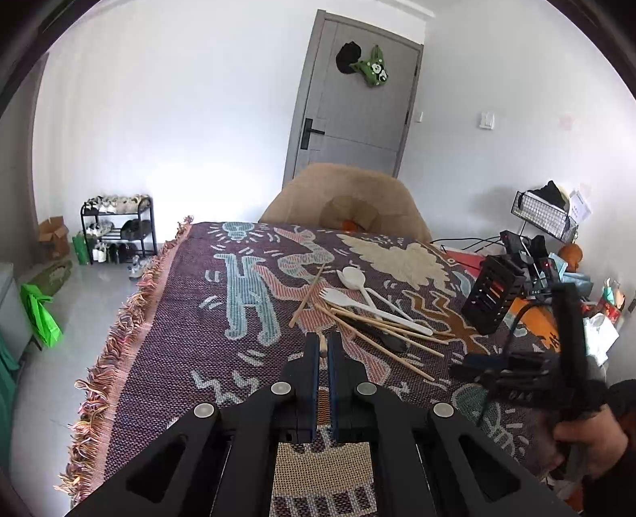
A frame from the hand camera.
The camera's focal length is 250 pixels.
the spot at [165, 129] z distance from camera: 136.6 centimeters
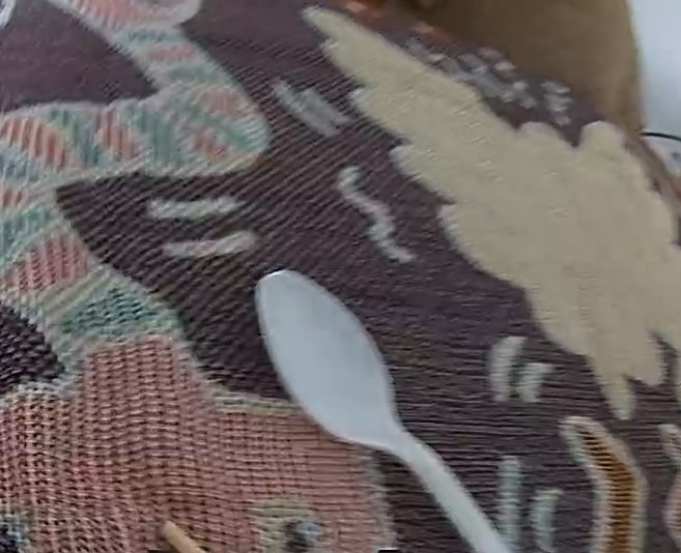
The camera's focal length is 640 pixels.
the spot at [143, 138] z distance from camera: 21.6 centimeters
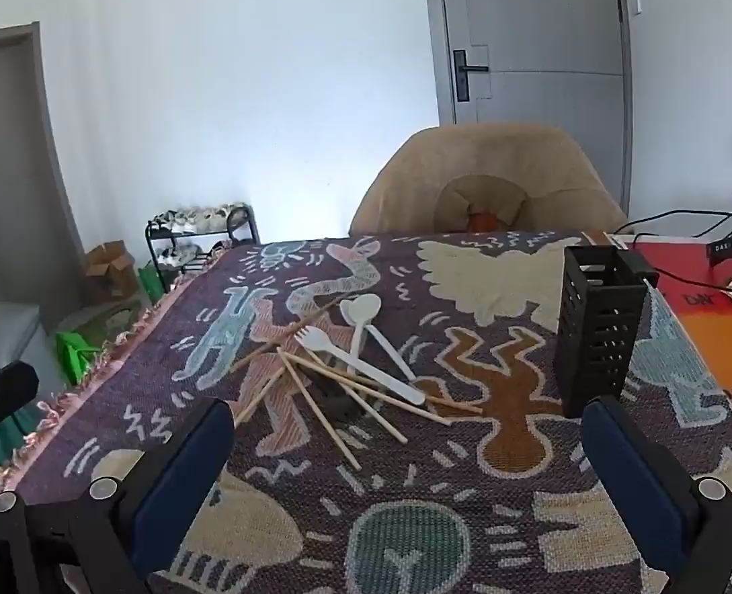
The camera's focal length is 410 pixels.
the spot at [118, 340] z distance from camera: 51.2 centimeters
